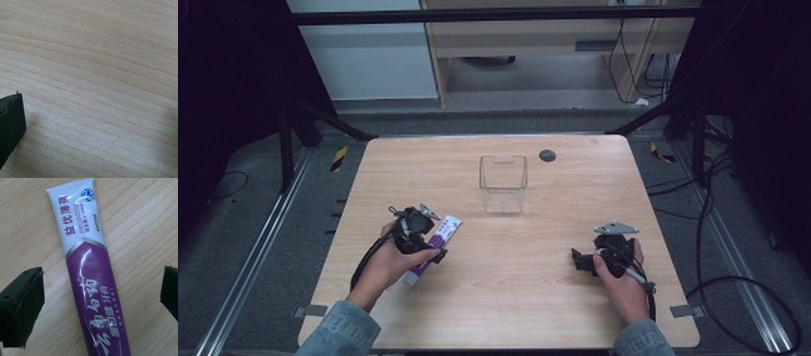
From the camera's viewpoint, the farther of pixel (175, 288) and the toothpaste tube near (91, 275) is the toothpaste tube near (91, 275).
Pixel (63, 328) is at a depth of 136 mm.
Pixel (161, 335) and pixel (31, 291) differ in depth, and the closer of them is pixel (31, 291).
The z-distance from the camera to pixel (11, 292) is 67 mm.
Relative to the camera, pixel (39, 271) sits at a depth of 89 mm.
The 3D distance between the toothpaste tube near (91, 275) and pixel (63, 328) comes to 53 mm.
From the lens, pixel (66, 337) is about 135 mm away.
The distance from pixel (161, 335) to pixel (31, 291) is 112 mm.
